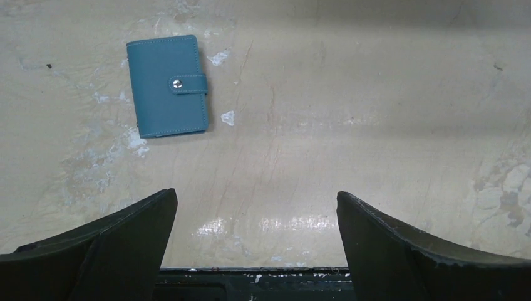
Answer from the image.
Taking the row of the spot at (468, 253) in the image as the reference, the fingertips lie above it.
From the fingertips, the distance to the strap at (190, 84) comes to 0.19 metres.
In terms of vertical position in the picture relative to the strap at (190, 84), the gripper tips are further down.
